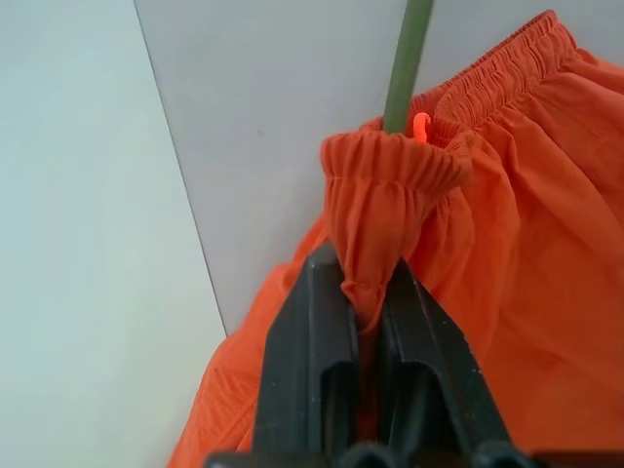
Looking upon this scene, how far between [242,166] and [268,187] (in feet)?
0.100

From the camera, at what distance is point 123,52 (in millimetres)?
363

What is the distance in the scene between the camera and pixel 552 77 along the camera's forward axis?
0.544ft

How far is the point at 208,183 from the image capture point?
31.3cm

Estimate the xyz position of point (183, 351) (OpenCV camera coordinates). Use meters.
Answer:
(-0.107, 0.095, 0.312)

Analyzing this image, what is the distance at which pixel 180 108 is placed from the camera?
0.330 m

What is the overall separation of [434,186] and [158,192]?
309 millimetres

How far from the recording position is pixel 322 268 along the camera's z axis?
0.071 metres

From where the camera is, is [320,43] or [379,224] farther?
[320,43]

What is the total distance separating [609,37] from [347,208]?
0.685 ft

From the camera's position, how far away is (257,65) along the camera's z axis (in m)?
0.297

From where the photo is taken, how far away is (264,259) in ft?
0.944

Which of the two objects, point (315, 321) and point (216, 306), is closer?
point (315, 321)

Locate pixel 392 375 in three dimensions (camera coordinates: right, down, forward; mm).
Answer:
(12, 23, 62)

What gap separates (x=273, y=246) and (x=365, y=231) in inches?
8.73

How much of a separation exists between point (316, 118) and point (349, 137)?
0.216 meters

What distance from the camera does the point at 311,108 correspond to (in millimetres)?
274

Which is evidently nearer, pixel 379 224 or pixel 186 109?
pixel 379 224

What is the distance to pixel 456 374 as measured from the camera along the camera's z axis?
6.1cm

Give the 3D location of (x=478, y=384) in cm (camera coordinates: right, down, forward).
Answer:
(2.6, 2.4, 6.1)

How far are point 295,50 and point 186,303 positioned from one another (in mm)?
216
